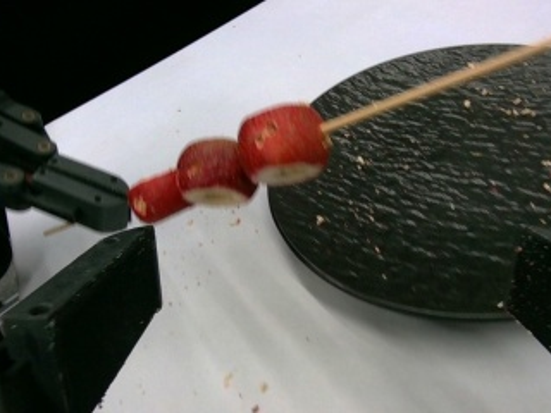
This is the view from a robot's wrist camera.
Q: left or right: which way does the fruit at pixel (283, 141) go to reach the round black plate at pixel (529, 148)?
A: right
Q: From where the camera sits, is the round black plate at pixel (529, 148) farther or closer than the fruit at pixel (283, 141)?
A: farther
Q: Given a 0.01 m finger opening, is the fruit at pixel (283, 141) narrow enough? (yes/no)
A: No.
